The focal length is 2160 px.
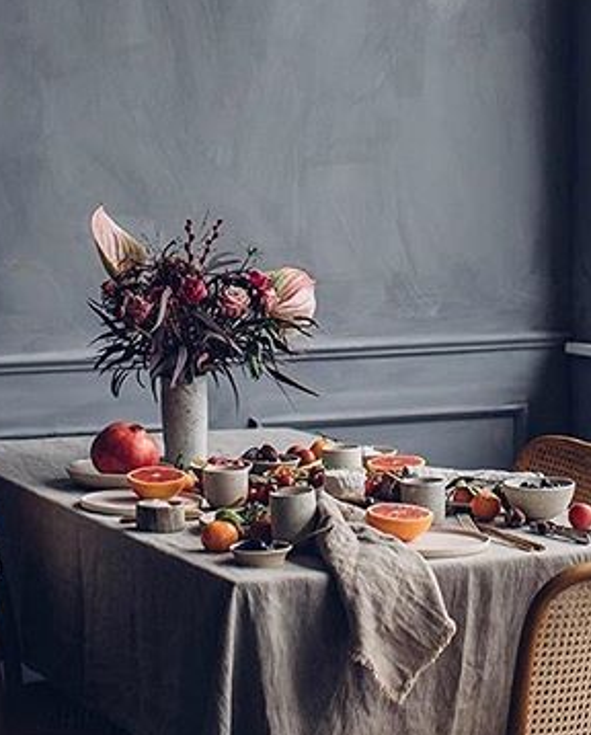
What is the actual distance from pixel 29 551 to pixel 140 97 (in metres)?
1.29

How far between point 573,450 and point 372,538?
3.03 ft

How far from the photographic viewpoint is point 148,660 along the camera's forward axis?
356 cm

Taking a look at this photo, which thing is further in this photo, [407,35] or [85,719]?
[407,35]

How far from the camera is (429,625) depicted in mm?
3318

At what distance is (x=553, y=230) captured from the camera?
208 inches

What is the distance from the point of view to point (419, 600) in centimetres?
332

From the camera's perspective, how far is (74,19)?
16.0ft

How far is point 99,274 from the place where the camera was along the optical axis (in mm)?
4928

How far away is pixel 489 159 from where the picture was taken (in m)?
5.21

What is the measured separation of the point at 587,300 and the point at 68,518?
181cm

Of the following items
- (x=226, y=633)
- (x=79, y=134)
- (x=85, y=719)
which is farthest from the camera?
(x=79, y=134)

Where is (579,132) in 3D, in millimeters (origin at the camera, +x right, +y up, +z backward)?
(699, 578, -5259)

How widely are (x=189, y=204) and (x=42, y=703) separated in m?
1.43

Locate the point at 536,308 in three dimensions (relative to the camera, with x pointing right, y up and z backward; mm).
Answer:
(594, 143, -5290)

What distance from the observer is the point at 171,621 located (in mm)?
3465

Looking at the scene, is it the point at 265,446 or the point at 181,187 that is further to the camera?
the point at 181,187

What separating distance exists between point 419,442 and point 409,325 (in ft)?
0.93

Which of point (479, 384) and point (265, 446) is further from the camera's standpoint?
point (479, 384)

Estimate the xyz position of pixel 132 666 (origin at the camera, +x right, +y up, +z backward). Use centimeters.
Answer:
(-27, -49, -362)

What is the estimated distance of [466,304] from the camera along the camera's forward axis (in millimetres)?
5226

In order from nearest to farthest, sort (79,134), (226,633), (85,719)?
1. (226,633)
2. (85,719)
3. (79,134)

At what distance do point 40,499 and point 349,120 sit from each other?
1.47m
